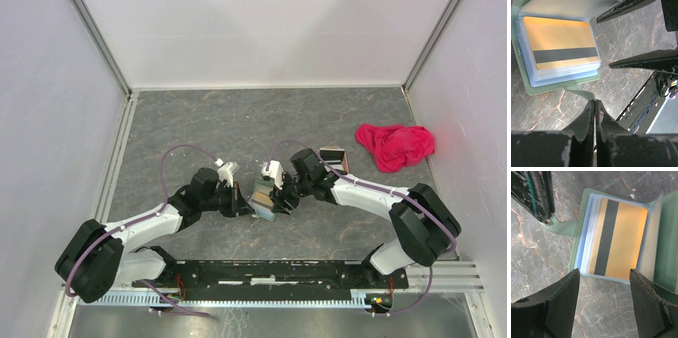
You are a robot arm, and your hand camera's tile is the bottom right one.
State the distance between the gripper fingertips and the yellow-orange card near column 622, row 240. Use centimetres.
Close to 4.5 cm.

